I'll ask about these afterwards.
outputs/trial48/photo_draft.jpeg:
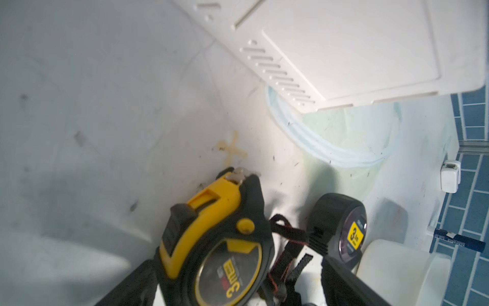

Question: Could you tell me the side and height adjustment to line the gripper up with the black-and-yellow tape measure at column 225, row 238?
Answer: Left: 0.6 centimeters, up: 2.7 centimeters

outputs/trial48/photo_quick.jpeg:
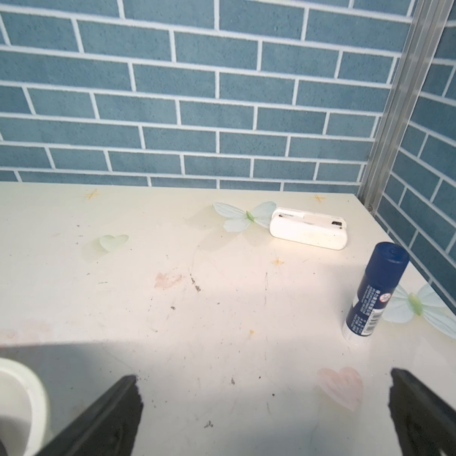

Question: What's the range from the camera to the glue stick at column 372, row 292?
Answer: About 20.5 centimeters

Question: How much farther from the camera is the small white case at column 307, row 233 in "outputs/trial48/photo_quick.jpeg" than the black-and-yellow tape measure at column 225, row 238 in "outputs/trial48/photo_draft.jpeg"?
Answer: 26.6 centimeters

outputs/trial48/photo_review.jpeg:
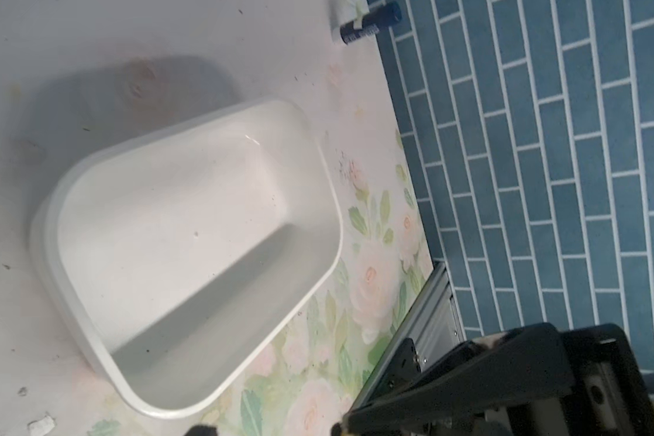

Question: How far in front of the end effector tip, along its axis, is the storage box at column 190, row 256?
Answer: About 21.3 centimeters

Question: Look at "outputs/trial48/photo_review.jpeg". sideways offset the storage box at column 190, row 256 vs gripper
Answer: Left: 12.8 centimeters

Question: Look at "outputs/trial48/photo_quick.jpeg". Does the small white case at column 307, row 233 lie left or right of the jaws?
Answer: Right

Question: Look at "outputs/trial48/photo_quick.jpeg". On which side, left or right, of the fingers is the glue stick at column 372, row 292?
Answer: Right

